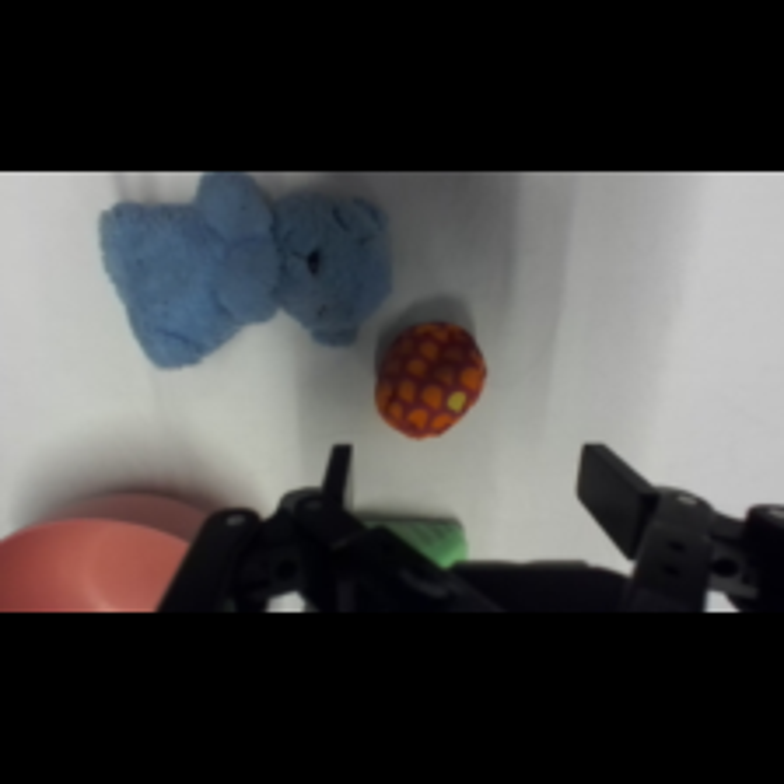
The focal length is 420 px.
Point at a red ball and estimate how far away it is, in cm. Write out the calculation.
Pixel: (432, 379)
Opposite edges: (430, 323), (430, 435)
Apparent span = 435 - 323 = 112 px
Physical span ≈ 6.1 cm
Depth = focal length * physical span / apparent span = 420 * 6.1 / 112 = 22.9 cm
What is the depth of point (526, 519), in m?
0.31
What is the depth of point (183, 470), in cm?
27.7
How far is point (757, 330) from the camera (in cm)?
27.4
